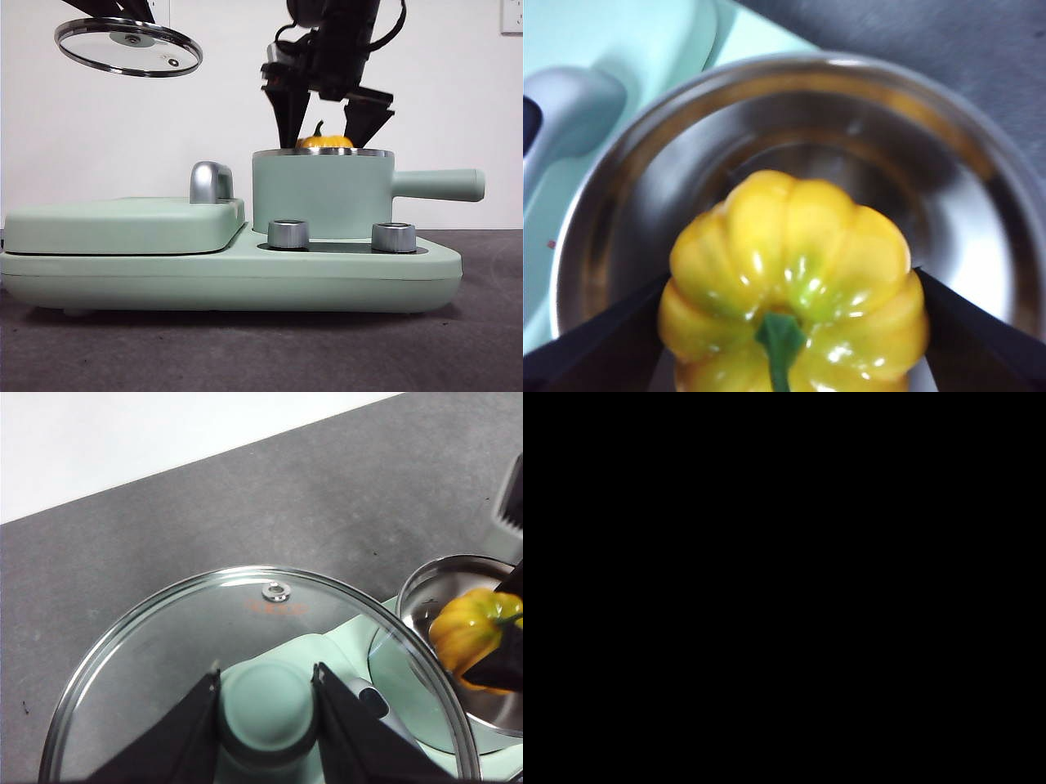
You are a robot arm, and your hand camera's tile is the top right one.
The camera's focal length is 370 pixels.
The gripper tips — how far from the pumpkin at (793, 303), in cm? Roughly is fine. Roughly 3 cm.
